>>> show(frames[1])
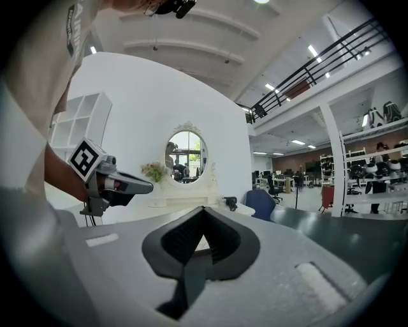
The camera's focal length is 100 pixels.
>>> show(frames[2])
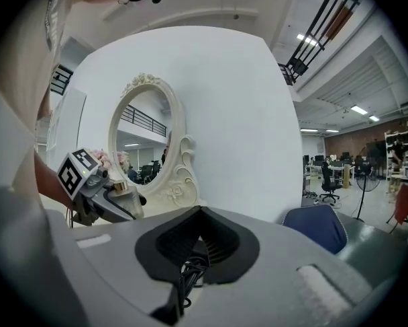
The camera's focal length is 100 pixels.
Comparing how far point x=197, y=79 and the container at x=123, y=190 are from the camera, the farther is point x=197, y=79.
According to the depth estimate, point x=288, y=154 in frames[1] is 4.55 m from the camera.
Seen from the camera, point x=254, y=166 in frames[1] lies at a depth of 4.91 m.
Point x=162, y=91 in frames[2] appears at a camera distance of 0.42 m.
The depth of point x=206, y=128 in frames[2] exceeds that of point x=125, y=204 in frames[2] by 0.28 m.
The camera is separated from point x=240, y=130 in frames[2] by 0.43 m.
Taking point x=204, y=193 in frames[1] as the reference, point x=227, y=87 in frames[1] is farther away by 3.35 m.
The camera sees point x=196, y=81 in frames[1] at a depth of 1.13 m.
